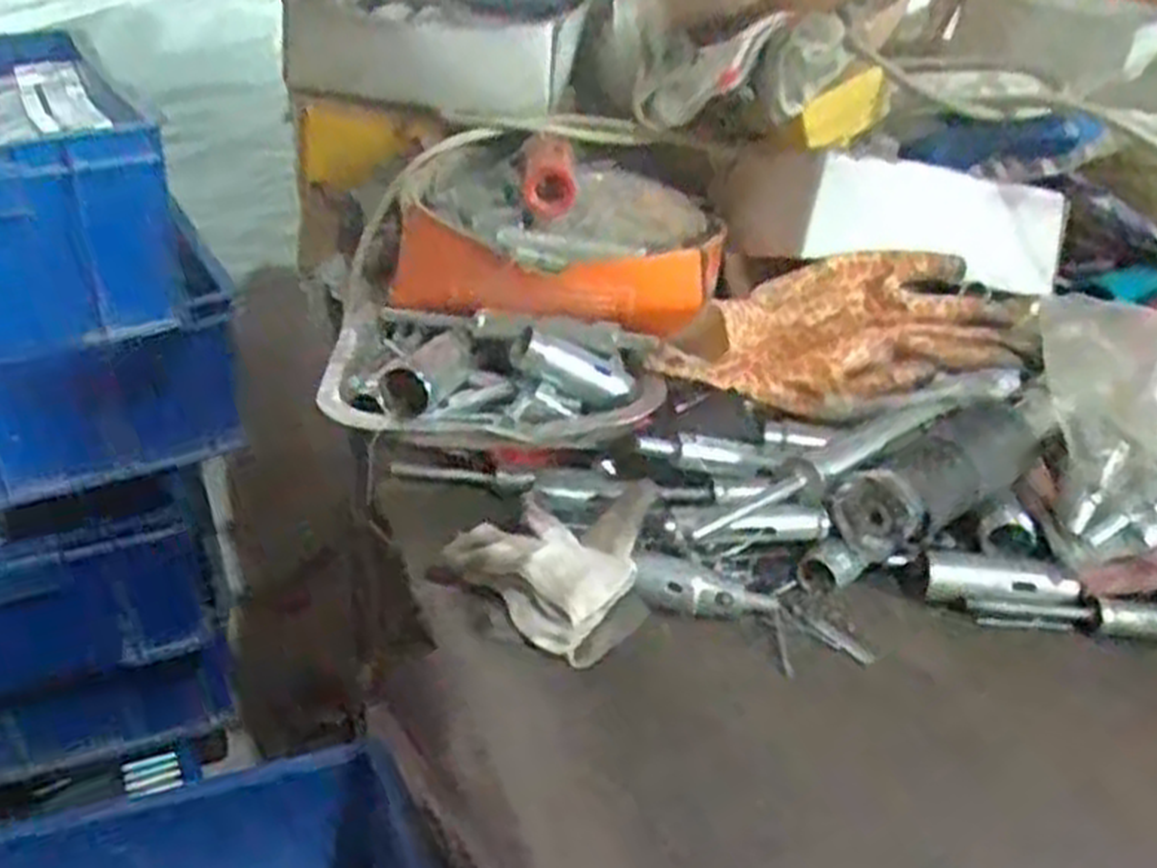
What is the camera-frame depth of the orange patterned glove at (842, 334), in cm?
56.2
